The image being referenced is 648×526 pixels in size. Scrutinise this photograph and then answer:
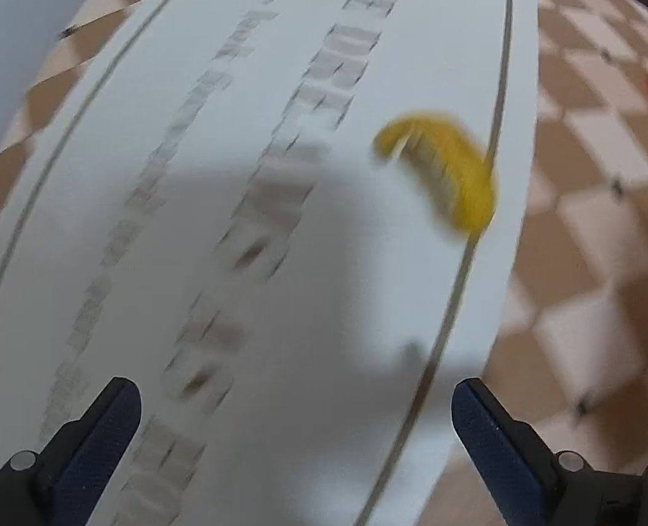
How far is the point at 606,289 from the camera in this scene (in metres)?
0.140

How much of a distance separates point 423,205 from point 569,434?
0.120 meters

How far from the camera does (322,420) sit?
13.2cm

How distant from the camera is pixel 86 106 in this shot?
0.569 ft

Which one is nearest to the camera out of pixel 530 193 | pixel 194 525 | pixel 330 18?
pixel 194 525

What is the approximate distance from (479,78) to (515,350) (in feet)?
0.432

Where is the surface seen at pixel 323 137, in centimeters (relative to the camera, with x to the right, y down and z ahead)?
(0.0, -5.4, 15.8)

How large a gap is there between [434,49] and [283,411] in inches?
7.34

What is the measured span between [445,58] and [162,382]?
20.3 centimetres

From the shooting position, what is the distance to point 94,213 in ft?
0.514

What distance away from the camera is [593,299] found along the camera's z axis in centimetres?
13.9

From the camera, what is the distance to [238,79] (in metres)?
0.169

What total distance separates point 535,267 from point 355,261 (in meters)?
0.078

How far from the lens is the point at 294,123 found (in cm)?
16.1

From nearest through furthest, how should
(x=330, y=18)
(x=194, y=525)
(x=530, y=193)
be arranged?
1. (x=194, y=525)
2. (x=530, y=193)
3. (x=330, y=18)

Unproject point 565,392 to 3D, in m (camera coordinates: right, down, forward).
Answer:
(0.104, 0.054, 0.131)

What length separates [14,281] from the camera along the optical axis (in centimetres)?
15.1

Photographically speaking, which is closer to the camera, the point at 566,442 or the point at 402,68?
the point at 566,442

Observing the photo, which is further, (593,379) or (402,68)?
(402,68)

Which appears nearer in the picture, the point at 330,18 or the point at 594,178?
the point at 594,178

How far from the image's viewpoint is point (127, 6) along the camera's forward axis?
19.4cm

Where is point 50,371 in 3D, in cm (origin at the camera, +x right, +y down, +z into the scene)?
(-12.8, 5.1, 13.9)

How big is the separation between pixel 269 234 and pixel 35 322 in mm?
126
